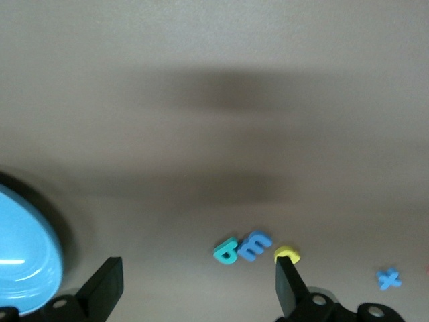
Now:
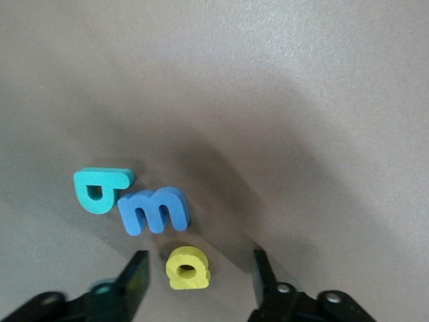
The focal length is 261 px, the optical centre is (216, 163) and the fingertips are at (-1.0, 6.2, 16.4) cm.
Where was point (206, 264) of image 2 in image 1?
[292, 249]
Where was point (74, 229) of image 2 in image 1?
[228, 274]
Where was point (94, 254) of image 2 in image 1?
[242, 277]
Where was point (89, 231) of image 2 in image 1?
[234, 271]
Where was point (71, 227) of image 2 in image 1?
[226, 274]
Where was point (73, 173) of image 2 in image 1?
[212, 254]
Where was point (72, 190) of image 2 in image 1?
[215, 260]
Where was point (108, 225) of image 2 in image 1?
[239, 263]
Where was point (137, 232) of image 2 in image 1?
[253, 258]
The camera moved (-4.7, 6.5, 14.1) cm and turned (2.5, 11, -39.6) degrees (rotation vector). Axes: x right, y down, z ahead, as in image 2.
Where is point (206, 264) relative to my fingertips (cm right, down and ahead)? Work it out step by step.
Same point in image 1: (292, 249)
Lens distortion: small
Corrected for the turn = (292, 249) rotated by (-2.5, -11, 39.6) degrees = (169, 272)
Disparity in x = 169 - 206 = -37 px
Pixels from centre = 169 - 216 = -47 px
Depth = (focal length × move right - pixels from centre × move ahead) / disparity = (261 × (-4.7) - (-47) × 14.1) / (-37) = (-1226.7 - (-662.7)) / (-37) = -564 / (-37) = 15.2 cm
Right of the camera = (x - centre x) × depth / focal length = (206 - 216) × 15.2 / 261 = -0.6 cm
Down from the camera = (y - centre y) × depth / focal length = (264 - 163) × 15.2 / 261 = 5.9 cm
Offset = (right, down, depth) - fingertips = (-0.6, 5.9, 15.2) - (-1.0, 6.2, 16.4) = (0.4, -0.3, -1.2) cm
If I closed now, would that point be between the fingertips? yes
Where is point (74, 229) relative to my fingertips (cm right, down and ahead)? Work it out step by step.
Same point in image 1: (228, 274)
Lens distortion: small
Corrected for the turn = (228, 274) rotated by (-2.5, -11, 39.6) degrees = (99, 255)
Disparity in y = 255 - 229 = 26 px
Pixels from centre = 255 - 163 = 92 px
Depth = (focal length × move down - pixels from centre × move ahead) / disparity = (261 × 6.5 - 92 × 14.1) / 26 = (1696.5 - 1297.2) / 26 = 399.3 / 26 = 15.4 cm
Right of the camera = (x - centre x) × depth / focal length = (74 - 216) × 15.4 / 261 = -8.4 cm
Down from the camera = (y - centre y) × depth / focal length = (229 - 163) × 15.4 / 261 = 3.9 cm
Offset = (right, down, depth) - fingertips = (-8.4, 3.9, 15.4) - (-1.0, 6.2, 16.4) = (-7.4, -2.3, -1.0) cm
If I closed now, would that point be between the fingertips? no
